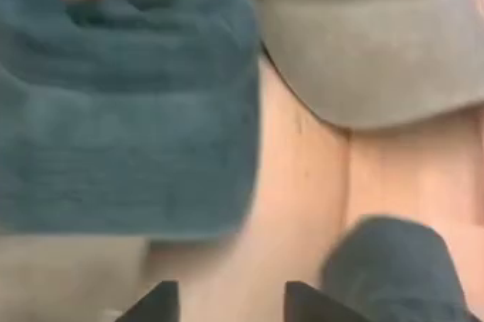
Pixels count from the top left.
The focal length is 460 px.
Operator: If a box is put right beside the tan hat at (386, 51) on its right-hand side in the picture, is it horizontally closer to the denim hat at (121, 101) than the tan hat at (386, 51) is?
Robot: no
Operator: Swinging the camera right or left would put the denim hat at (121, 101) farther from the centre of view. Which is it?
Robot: right
